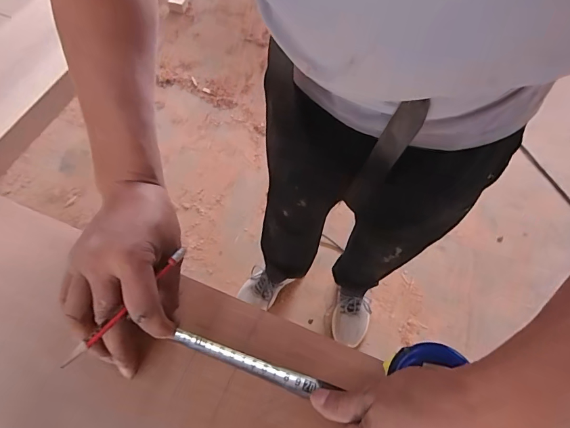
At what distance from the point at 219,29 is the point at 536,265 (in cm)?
167.1

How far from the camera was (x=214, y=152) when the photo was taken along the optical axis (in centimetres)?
151.9

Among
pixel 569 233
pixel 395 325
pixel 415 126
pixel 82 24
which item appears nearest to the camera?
pixel 82 24

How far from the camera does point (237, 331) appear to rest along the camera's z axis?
34.2cm

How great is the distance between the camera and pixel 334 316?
3.928 ft

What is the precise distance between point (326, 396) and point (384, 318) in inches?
38.46

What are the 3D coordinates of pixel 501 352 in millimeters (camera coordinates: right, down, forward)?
(131, 83, 232)

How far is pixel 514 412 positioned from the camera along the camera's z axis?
214 millimetres

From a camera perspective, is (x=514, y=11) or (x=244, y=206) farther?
(x=244, y=206)

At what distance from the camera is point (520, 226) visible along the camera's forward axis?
1373mm

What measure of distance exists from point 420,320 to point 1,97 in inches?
46.12

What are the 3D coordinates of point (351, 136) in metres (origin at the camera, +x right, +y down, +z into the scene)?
(0.095, -0.111, 0.552)

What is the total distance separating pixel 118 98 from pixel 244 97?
4.640 feet

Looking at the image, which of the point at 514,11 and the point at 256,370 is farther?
the point at 256,370

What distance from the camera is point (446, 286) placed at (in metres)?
1.263

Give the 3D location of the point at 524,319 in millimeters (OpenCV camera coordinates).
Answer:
(767, 337, 1233)

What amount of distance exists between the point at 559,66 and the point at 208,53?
68.62 inches

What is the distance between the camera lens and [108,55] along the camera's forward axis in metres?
0.324

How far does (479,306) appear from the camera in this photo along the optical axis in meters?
1.231

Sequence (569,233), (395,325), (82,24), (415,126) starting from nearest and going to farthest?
(82,24)
(415,126)
(395,325)
(569,233)

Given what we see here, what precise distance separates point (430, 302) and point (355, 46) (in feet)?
3.598

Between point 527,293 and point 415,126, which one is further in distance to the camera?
point 527,293

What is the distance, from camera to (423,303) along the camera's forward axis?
123.2 centimetres
